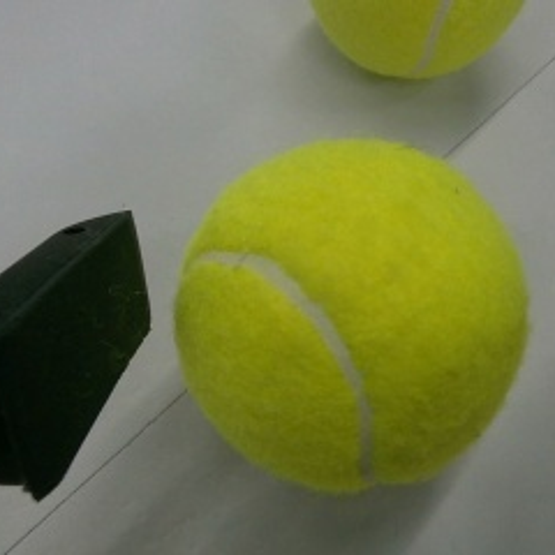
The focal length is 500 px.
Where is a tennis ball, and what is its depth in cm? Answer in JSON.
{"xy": [352, 308], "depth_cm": 6.9}
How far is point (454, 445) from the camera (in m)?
0.080
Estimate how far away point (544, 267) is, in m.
0.147
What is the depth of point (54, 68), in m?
0.154
